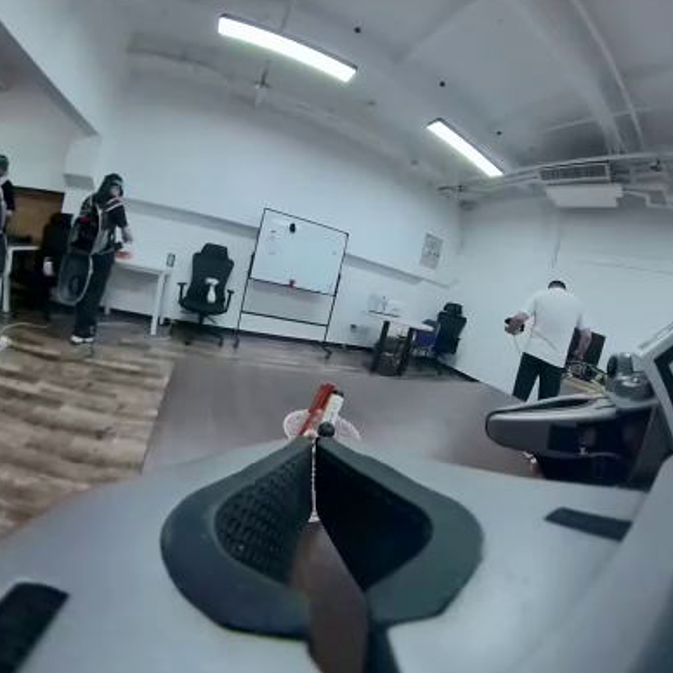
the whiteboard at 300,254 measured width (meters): 1.13
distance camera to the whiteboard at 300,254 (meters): 3.32
